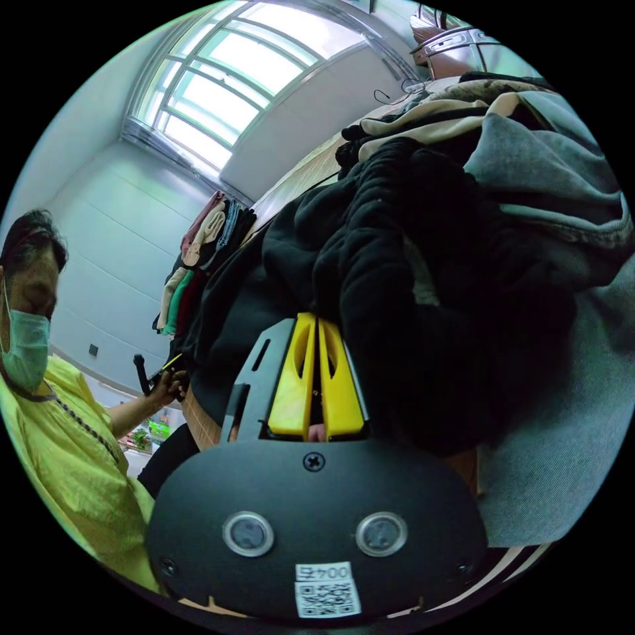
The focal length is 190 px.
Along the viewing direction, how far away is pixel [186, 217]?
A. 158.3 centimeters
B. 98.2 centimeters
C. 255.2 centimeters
A
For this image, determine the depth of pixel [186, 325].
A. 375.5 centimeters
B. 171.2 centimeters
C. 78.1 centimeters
C
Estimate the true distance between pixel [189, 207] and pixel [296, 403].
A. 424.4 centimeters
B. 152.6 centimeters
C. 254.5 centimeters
C
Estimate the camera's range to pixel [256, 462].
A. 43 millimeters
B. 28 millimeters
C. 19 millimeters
A
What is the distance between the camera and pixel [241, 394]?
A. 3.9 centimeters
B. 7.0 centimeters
B
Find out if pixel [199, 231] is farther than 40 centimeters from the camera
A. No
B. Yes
B
